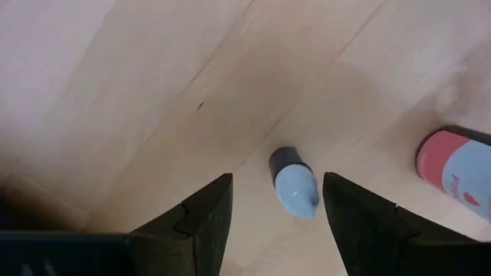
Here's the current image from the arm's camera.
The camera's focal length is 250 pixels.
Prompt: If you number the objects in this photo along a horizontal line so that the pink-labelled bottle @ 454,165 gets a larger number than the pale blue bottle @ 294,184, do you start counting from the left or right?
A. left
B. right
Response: A.

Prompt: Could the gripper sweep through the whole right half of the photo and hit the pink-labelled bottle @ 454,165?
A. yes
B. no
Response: A.

